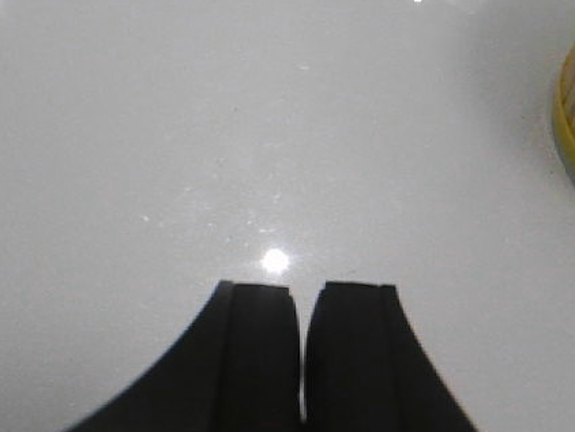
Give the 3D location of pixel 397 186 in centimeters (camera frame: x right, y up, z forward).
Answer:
(6.5, 1.8, 39.2)

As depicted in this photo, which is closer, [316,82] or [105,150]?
[105,150]

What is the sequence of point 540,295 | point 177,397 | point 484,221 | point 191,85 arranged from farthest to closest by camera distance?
point 191,85 > point 484,221 > point 540,295 > point 177,397

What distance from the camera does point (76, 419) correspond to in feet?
1.034

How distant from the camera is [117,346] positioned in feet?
1.098

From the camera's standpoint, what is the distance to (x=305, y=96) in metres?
0.436

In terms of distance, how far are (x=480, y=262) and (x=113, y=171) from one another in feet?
0.713

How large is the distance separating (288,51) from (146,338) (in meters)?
0.226

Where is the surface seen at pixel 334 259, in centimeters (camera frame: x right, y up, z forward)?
(2.6, -2.4, 36.3)

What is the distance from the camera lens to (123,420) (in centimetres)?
7.8

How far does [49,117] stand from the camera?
1.391 ft

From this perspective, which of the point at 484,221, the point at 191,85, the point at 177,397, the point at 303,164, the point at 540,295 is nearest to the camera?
the point at 177,397

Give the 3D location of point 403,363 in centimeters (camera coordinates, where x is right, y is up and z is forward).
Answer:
(1.6, -2.1, 9.4)

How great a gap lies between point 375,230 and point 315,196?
41mm

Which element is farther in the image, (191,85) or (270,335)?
(191,85)

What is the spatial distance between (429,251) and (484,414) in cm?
9.0

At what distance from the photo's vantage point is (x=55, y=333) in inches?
13.37

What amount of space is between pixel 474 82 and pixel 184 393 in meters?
0.401

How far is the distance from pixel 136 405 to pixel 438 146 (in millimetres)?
354

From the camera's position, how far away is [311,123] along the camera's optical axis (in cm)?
42.2

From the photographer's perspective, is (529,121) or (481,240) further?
(529,121)

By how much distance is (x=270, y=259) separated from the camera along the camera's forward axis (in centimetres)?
36.3

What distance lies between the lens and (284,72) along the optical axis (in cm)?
44.9
